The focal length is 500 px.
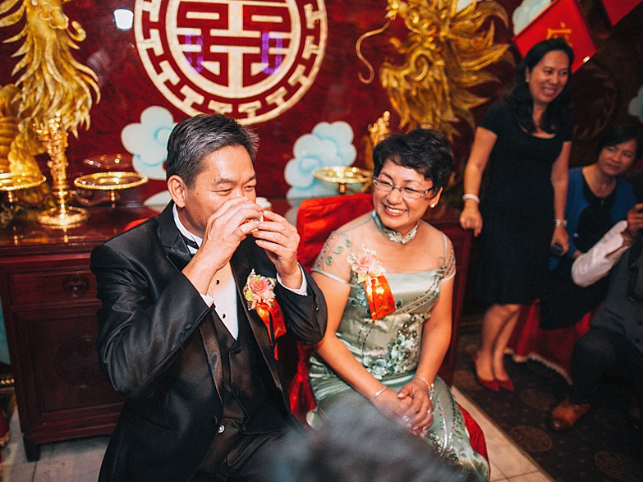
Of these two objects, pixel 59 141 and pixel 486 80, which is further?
pixel 486 80

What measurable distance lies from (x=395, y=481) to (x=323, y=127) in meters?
2.34

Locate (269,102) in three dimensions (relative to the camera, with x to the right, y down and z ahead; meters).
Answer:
(-0.28, -0.75, 2.71)

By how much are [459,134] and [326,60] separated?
3.31 feet

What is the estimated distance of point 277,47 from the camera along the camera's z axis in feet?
8.67

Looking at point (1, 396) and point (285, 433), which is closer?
point (285, 433)

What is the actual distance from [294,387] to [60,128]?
1.55m

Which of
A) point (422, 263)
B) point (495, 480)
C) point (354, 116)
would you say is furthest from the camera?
point (354, 116)

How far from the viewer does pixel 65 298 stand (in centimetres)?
208

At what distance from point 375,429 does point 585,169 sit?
8.88ft

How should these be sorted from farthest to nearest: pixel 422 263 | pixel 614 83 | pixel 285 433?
pixel 614 83, pixel 422 263, pixel 285 433

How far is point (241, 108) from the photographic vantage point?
2666 millimetres

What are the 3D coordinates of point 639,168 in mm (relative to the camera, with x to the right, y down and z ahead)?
(2077, -474, 3387)

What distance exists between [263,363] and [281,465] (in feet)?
1.00

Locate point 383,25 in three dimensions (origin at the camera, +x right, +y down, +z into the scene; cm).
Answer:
(35, -120, 282)

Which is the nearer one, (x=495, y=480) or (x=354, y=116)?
(x=495, y=480)

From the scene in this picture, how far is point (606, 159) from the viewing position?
2.84 metres

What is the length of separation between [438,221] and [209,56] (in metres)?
1.43

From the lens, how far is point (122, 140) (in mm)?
2529

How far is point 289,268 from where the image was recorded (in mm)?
1483

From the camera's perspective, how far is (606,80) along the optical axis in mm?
3459

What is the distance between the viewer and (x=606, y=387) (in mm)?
3141

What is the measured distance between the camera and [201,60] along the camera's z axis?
2537 mm
